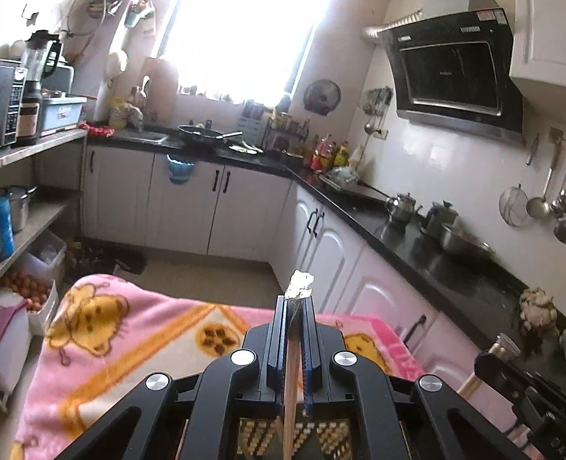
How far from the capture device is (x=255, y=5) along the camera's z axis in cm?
163.3

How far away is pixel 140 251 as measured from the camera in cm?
157.7

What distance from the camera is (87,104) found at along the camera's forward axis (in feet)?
3.821

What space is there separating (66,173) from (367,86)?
7.350 feet

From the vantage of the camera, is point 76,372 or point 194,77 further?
point 194,77

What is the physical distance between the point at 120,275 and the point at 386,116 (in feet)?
6.524

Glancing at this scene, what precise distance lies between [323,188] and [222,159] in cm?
58.3

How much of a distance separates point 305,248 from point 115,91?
5.620 feet

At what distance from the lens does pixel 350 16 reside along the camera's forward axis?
174.6 cm

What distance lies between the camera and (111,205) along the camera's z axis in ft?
4.527

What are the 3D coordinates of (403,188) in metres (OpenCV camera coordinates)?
(0.712, -0.251, 1.501)

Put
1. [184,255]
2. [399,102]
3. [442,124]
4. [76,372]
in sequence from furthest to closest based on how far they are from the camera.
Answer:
1. [184,255]
2. [399,102]
3. [442,124]
4. [76,372]

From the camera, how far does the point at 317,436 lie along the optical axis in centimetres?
26.3

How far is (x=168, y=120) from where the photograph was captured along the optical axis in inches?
68.72

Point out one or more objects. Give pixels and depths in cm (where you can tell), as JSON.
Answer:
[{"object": "shelf rack", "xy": [28, 236]}, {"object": "pink cartoon blanket", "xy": [124, 339], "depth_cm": 41.4}, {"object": "black L-shaped counter", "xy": [449, 259], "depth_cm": 86.5}, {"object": "dark mesh utensil holder", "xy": [329, 441]}]

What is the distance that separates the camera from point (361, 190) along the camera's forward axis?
53.74 inches

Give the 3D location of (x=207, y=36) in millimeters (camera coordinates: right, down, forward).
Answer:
(-589, -1489, 1659)

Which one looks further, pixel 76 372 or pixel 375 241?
pixel 375 241
